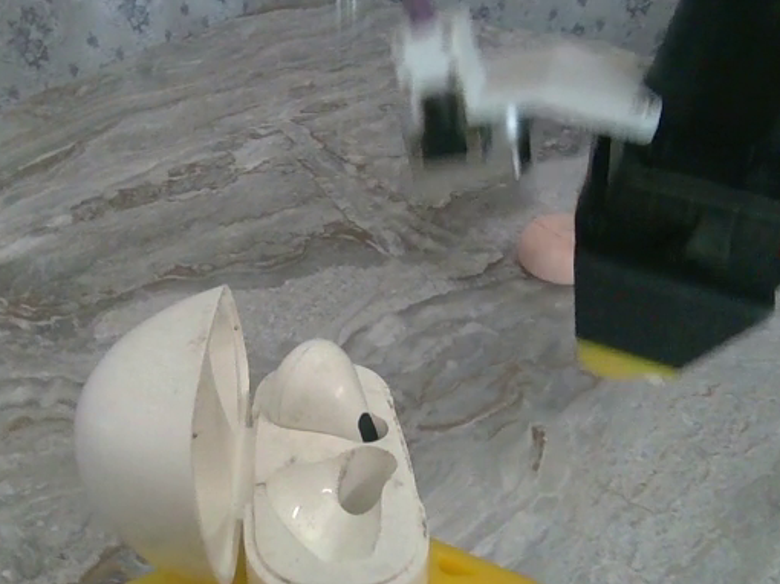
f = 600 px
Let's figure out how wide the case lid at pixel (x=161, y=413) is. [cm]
2.0 cm

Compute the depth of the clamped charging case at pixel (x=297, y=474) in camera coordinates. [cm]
7.1 cm

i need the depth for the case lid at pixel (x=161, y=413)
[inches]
2.4 in

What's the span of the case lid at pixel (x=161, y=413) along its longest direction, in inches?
1.2 in

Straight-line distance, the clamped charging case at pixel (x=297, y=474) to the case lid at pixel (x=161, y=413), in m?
0.019 m

